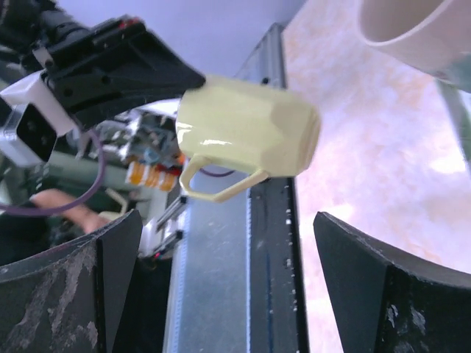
Q1. With the gripper not moving, is it right or left that the cream mug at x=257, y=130 must go in the image to align with it?
A1. Left.

Q2. which way should the gripper go, right or left, to give the small handle more room?
A2. Right.

Q3. i'm wondering: would 15 centimetres forward take the fingertips past the cream mug?
A3. Yes.

